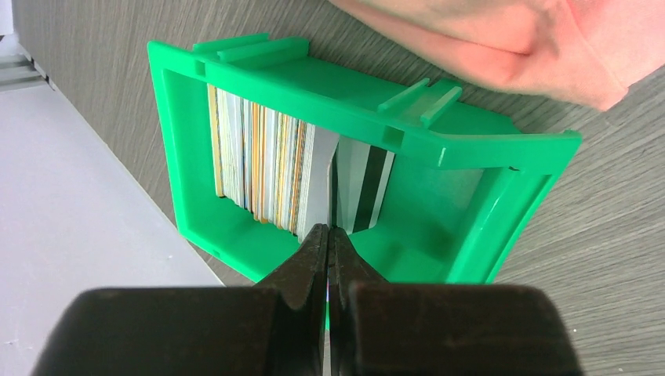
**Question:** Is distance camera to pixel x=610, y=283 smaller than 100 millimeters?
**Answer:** No

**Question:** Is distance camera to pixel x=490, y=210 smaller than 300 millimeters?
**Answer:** Yes

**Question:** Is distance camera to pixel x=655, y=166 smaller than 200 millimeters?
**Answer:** Yes

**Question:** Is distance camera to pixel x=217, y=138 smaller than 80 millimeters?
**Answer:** No

